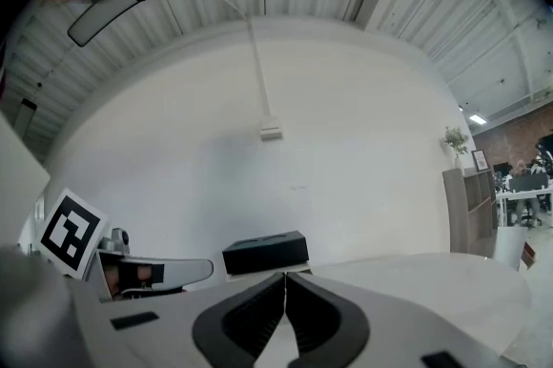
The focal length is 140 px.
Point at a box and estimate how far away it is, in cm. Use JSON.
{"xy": [265, 252], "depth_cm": 38.6}
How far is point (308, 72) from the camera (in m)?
0.604
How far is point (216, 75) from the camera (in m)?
0.583
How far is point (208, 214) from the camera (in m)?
0.528
